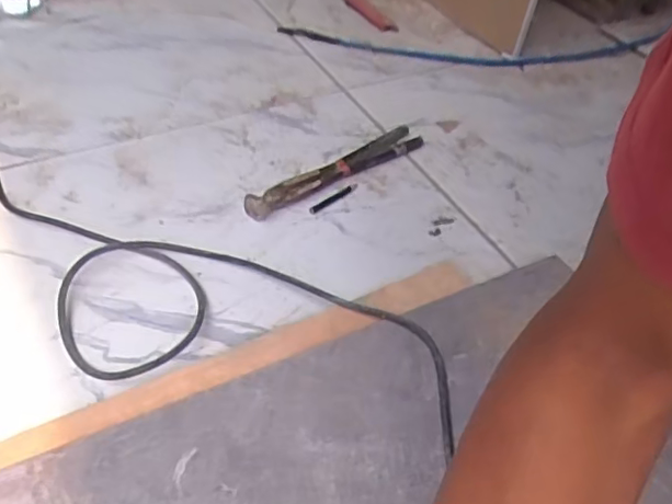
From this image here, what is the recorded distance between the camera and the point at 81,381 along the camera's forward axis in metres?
0.532

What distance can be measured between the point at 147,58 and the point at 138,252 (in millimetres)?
450

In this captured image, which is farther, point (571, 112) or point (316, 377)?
point (571, 112)

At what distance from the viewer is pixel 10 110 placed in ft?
2.746

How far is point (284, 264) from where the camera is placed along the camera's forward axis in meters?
0.641

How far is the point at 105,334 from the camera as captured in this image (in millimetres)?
570

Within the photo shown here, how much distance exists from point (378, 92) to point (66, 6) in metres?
0.579

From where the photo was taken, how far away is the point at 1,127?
31.62 inches

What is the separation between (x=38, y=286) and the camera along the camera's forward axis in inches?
23.91

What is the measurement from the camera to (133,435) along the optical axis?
469 millimetres

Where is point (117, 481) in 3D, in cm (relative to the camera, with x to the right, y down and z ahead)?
(-15.3, 16.1, 44.3)

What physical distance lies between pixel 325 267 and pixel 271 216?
9.2cm

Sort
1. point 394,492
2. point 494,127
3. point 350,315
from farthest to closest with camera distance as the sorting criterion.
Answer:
point 494,127
point 350,315
point 394,492

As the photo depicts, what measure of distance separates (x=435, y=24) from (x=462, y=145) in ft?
1.207

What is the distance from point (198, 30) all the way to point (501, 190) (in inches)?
23.84

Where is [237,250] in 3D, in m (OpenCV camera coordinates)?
(-0.101, -0.002, 0.644)

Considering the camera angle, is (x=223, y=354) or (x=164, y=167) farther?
(x=164, y=167)

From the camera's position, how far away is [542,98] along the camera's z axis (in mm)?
919

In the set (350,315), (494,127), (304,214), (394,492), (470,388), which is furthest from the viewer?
(494,127)

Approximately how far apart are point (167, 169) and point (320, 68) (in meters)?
0.319

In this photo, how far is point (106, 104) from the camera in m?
0.835

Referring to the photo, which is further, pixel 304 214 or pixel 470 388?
pixel 304 214

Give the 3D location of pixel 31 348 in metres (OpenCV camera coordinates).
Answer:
(-0.269, 0.086, 0.561)
